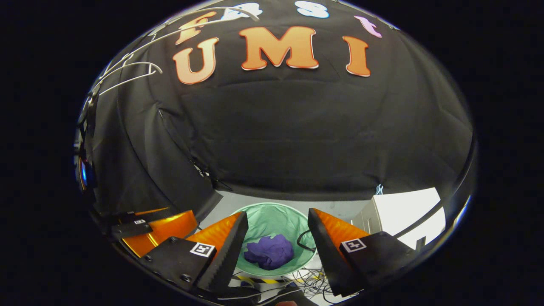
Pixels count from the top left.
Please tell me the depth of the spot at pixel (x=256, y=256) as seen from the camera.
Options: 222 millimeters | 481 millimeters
481 millimeters
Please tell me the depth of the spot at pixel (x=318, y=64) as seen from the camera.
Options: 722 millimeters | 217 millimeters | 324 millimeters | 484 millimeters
484 millimeters
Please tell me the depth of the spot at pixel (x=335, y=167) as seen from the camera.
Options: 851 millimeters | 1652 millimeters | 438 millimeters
851 millimeters
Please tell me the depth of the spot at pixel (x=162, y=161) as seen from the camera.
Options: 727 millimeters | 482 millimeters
727 millimeters
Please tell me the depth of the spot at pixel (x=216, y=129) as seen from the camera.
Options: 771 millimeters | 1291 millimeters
771 millimeters
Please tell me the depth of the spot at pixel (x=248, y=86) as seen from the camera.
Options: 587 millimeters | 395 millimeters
587 millimeters
